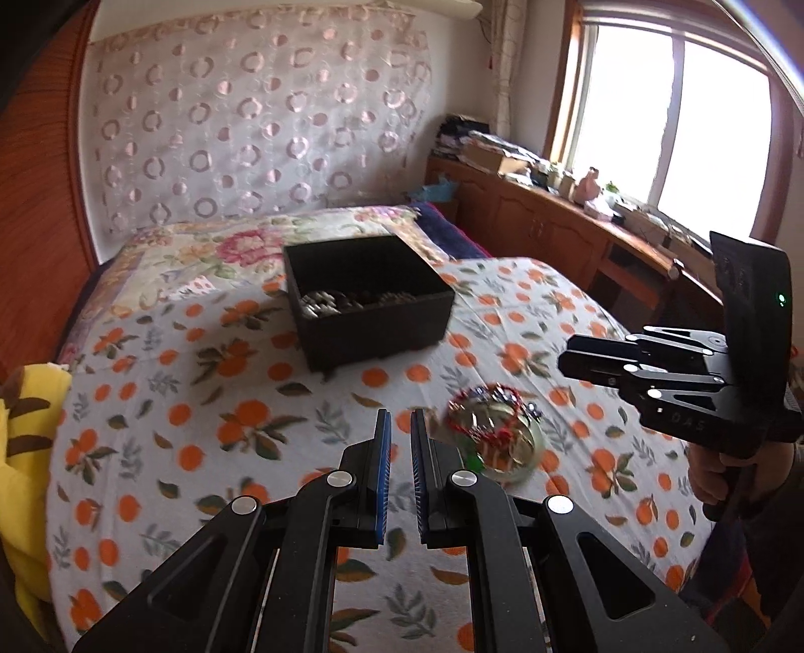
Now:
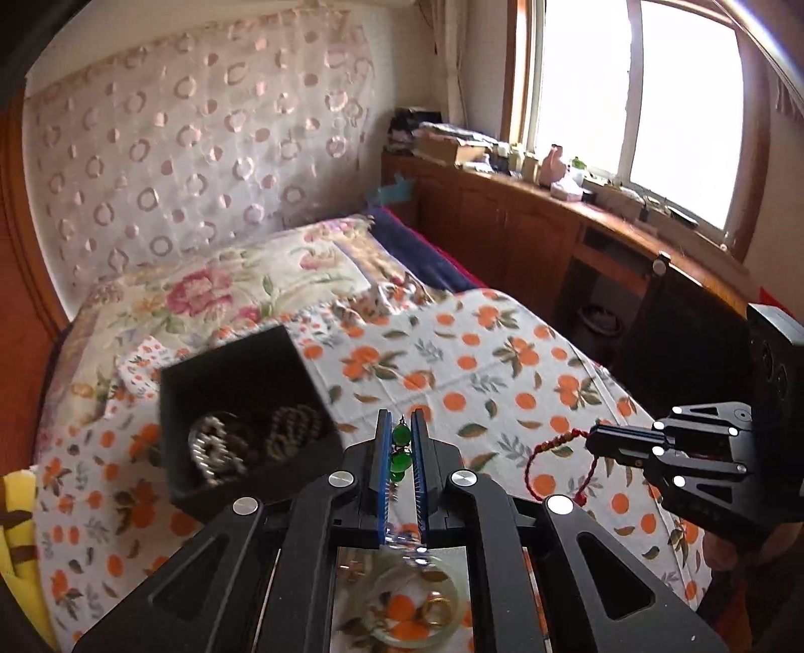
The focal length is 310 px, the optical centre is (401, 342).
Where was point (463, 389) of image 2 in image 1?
[522, 311]
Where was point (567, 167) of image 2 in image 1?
[601, 190]
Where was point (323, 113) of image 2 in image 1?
[379, 108]
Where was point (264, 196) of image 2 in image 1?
[312, 177]
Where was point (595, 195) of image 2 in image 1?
[624, 218]
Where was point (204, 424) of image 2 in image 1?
[316, 296]
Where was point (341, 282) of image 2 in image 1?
hidden
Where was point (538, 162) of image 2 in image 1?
[575, 182]
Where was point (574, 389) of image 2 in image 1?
[602, 331]
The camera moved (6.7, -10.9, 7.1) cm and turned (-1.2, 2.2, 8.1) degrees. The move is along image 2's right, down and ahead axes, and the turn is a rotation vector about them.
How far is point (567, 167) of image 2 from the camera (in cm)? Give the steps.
Match in image 1: (601, 190)
Lens distortion: too large to triangulate
Depth by eye ≈ 119.6 cm
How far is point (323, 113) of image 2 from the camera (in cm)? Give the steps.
Match in image 1: (379, 108)
Lens distortion: too large to triangulate
Depth by eye ≈ 151.0 cm
